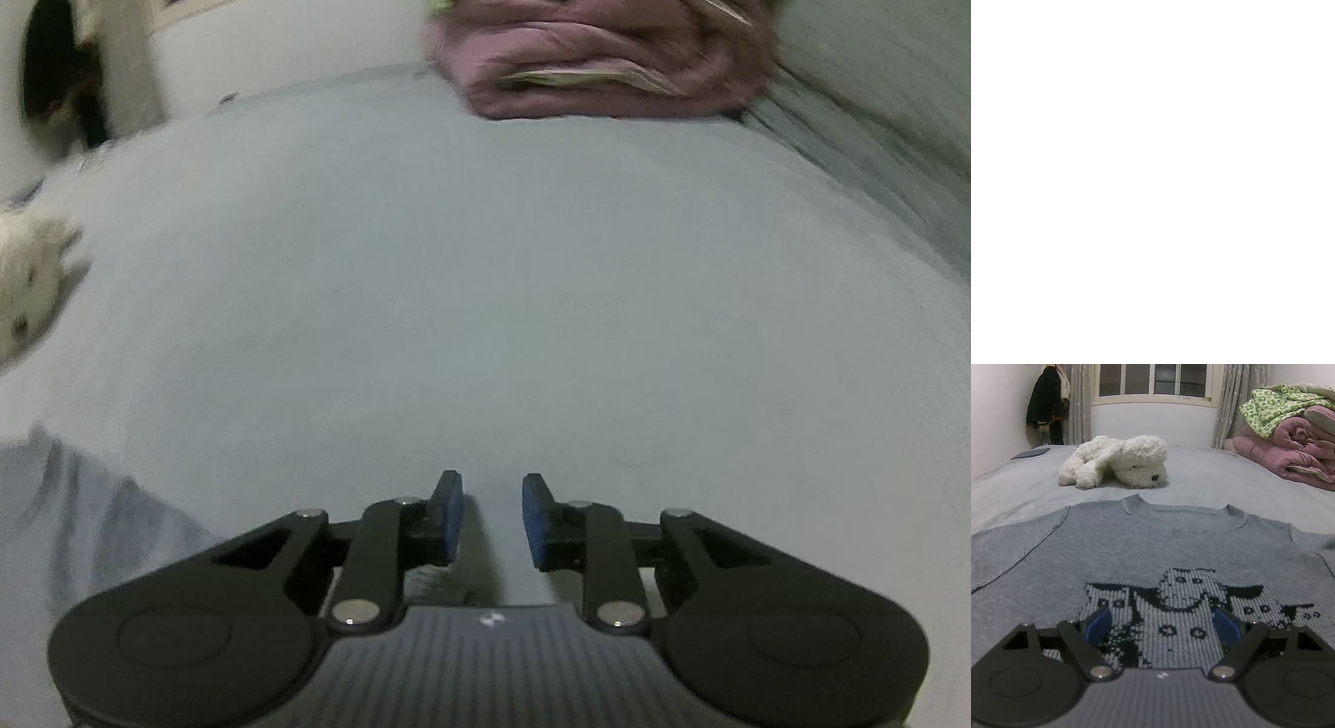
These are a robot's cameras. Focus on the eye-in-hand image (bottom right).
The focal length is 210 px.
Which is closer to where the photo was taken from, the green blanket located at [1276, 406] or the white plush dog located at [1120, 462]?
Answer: The white plush dog
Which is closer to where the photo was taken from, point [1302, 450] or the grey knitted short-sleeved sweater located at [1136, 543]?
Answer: The grey knitted short-sleeved sweater located at [1136, 543]
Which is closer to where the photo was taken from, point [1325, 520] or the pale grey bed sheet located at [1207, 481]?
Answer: Point [1325, 520]
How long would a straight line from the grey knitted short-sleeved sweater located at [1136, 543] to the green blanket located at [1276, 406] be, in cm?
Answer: About 102.9 cm
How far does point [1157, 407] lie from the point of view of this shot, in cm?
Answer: About 196.6 cm
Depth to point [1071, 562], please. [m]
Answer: About 0.207 m
